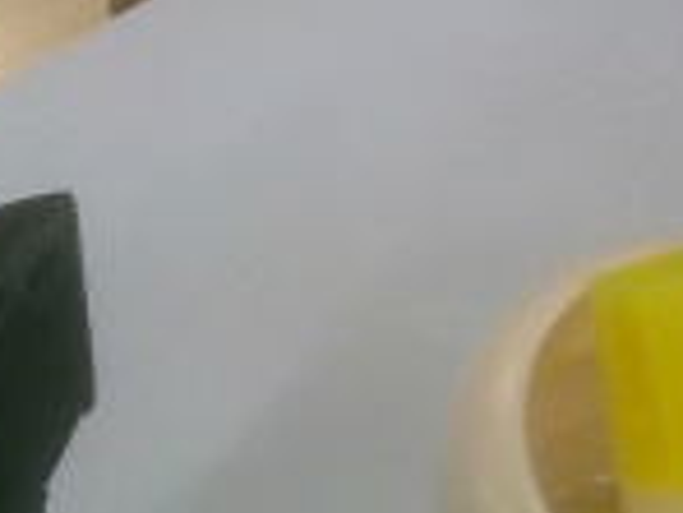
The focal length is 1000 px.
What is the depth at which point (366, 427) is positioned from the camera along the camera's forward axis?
277mm

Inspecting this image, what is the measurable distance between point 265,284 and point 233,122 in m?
0.075

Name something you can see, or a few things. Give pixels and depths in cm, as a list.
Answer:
- yellow highlighter [666,436]: 18.0 cm

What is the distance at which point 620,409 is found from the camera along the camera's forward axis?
0.183 metres

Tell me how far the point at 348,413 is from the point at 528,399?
0.375ft

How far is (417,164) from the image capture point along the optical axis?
1.128 ft

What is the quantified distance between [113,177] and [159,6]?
0.098 m

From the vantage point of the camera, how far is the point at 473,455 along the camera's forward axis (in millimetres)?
167

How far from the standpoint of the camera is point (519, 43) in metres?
0.386

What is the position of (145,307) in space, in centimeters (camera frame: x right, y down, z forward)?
(-5.9, 1.5, 30.5)

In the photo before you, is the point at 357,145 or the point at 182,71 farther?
the point at 182,71

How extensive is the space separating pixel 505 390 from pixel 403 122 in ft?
0.650

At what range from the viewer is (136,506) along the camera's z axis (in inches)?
10.38

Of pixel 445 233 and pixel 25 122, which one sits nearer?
pixel 445 233

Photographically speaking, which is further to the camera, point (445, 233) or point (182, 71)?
point (182, 71)

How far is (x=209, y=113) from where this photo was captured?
362 millimetres

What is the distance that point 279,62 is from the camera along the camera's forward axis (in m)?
0.380

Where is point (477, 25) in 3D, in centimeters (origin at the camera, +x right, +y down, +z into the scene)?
(5.5, -9.3, 39.4)
